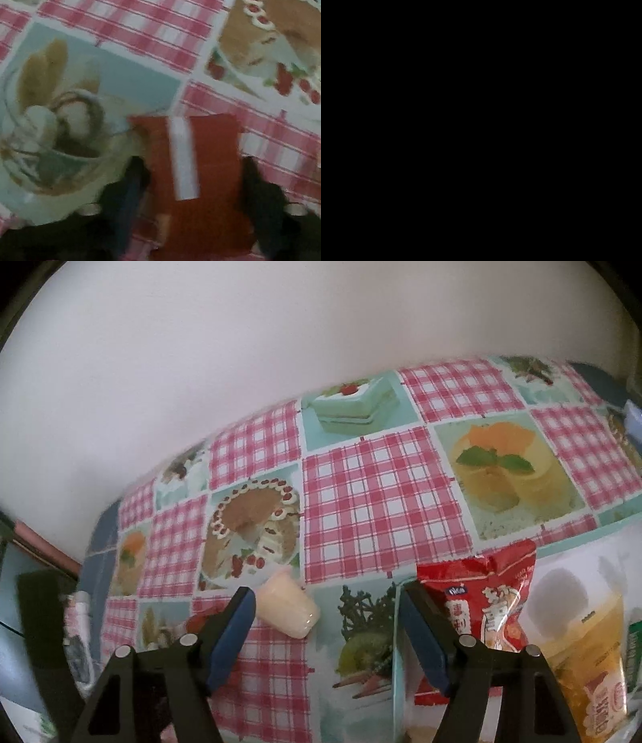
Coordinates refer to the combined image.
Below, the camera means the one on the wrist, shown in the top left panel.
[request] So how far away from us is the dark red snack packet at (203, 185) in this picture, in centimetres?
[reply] Somewhere near 10.7 cm.
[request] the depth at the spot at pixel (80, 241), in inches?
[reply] Depth: 2.8 in.
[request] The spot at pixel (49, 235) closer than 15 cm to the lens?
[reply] Yes.
